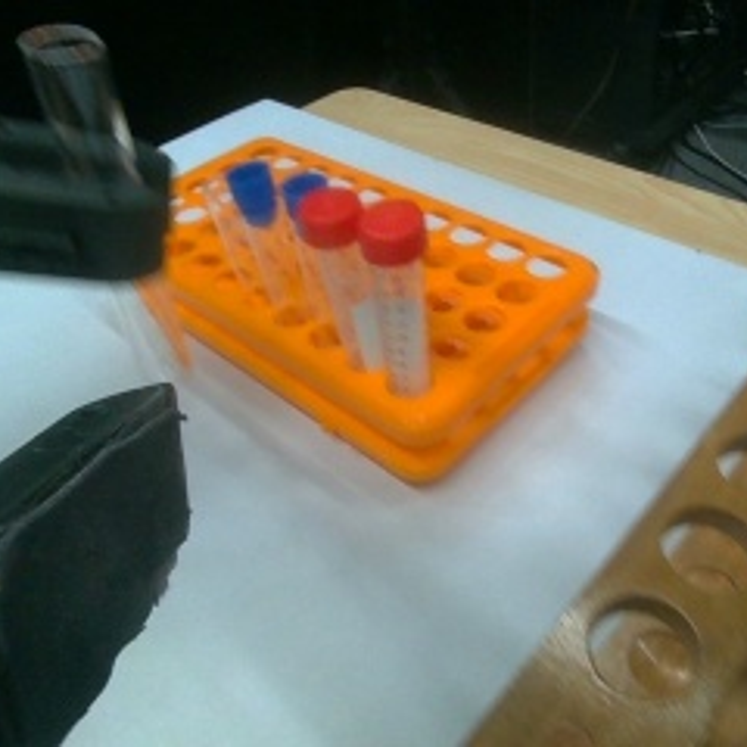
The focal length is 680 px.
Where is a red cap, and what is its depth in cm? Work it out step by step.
Pixel: (393, 225)
Edge pixels: (359, 231), (424, 231)
Span in pixels = 424 - 359 = 65 px
Actual span ≈ 1.9 cm
Distance = focal length · actual span / span in pixels = 680 · 1.9 / 65 = 19.9 cm
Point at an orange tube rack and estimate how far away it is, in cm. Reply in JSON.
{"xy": [512, 287], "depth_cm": 29.5}
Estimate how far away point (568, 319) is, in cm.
29.0
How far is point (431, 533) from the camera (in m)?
0.262
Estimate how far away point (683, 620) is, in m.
0.144
